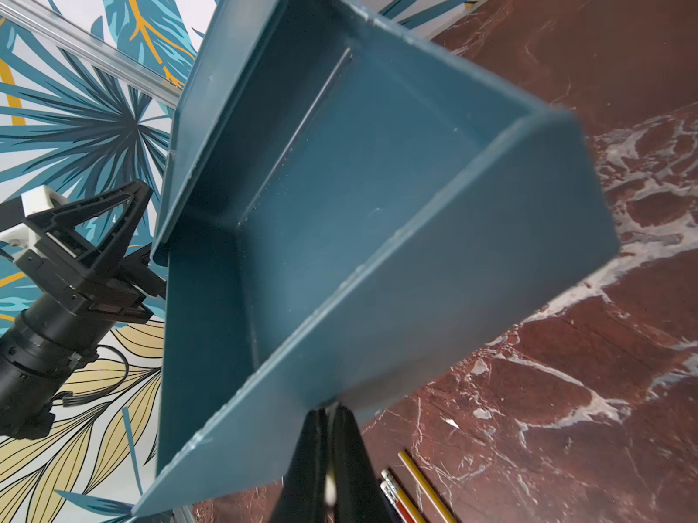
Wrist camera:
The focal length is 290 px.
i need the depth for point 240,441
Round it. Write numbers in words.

Nine centimetres

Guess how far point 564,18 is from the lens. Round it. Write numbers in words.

Twenty-seven centimetres

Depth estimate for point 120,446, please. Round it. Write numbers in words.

Fifty-two centimetres

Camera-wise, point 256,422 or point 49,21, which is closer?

Point 256,422

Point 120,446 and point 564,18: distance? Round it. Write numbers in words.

Eighty-four centimetres

